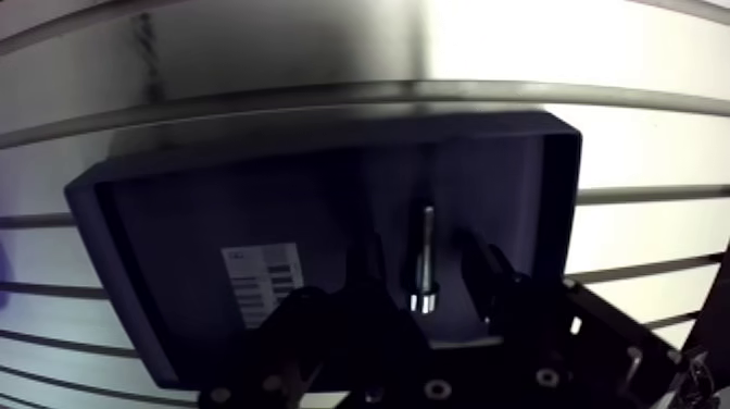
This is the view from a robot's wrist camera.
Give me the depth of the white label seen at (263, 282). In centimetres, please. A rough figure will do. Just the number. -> 19
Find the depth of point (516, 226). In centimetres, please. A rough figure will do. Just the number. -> 18
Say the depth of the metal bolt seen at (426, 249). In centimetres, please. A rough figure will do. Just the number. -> 18
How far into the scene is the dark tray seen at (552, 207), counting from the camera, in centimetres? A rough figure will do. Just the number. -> 17
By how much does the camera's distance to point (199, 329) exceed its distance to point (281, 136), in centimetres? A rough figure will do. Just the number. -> 4
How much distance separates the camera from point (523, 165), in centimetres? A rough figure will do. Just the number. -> 17
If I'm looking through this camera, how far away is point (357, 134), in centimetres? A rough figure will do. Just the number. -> 16
